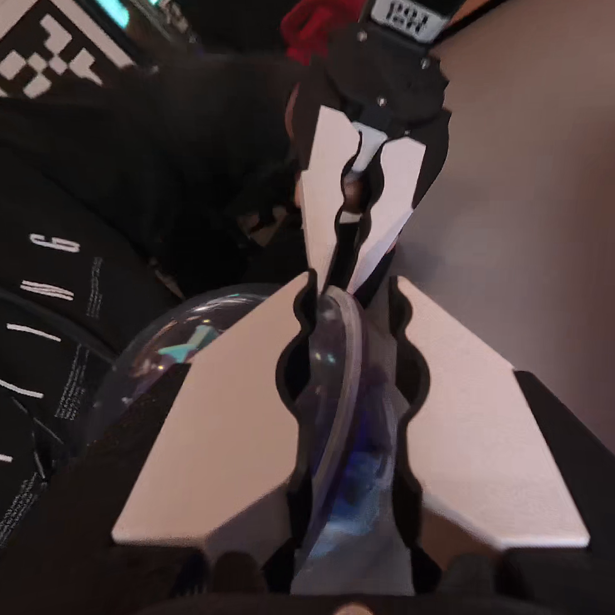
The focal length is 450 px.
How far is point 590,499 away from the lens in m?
0.063

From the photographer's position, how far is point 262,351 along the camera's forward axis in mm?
100

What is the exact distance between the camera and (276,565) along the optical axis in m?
0.182

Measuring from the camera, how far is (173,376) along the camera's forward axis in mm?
95

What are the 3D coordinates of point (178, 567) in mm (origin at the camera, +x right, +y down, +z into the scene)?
(-16, 35, 61)

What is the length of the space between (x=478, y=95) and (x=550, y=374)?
0.336 m

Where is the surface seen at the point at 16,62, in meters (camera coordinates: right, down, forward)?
(-0.423, -0.363, 0.734)

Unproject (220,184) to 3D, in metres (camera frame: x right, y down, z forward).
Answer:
(-0.088, -0.131, 0.499)

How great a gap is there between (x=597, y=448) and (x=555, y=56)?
453 millimetres

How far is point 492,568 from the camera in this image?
0.060 meters

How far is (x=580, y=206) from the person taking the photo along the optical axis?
0.279m

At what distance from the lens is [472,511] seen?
6.3 centimetres

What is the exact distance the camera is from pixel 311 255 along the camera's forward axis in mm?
235

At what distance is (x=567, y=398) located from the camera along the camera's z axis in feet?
0.704
